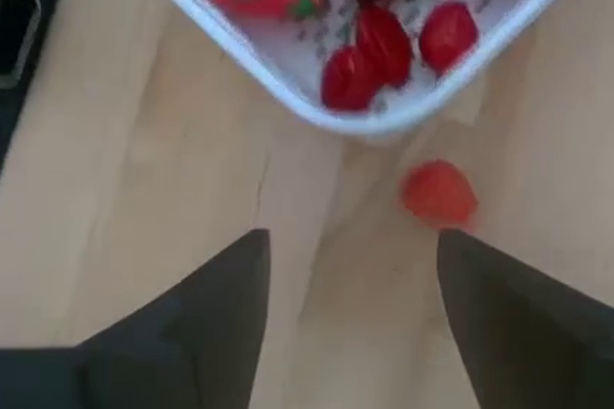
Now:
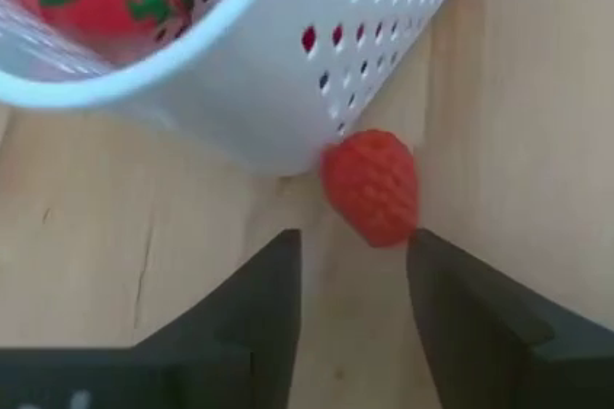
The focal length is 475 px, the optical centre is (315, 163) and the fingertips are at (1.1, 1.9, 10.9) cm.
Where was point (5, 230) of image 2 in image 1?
[151, 138]
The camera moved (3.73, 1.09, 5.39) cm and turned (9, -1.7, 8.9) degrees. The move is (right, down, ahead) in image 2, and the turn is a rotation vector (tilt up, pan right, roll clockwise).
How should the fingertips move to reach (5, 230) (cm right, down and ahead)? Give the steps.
Same point in image 1: (151, 138)
Lens distortion: small
Corrected for the turn = (151, 138) rotated by (-9, 1.7, -8.9) degrees = (169, 237)
Shift in x = 169 − 5 = 164 px
Pixels from centre = 169 − 315 = -146 px
Depth = (focal length × move right − pixels from centre × move ahead) / shift = (475 × 3.73 − (-146) × 5.39) / 164 = (1771.75 − (-786.94)) / 164 = 2558.69 / 164 = 15.6 cm
Right of the camera = (x − centre x) × depth / focal length = (5 − 315) × 15.6 / 475 = -10.2 cm
Down from the camera = (y − centre y) × depth / focal length = (230 − 163) × 15.6 / 475 = 2.2 cm
From the fingertips = (right, down, depth) − fingertips = (-10.2, 2.2, 15.6) − (1.1, 1.9, 10.9) = (-11.3, 0.3, 4.7) cm
Would closing now pinch that exact spot? no
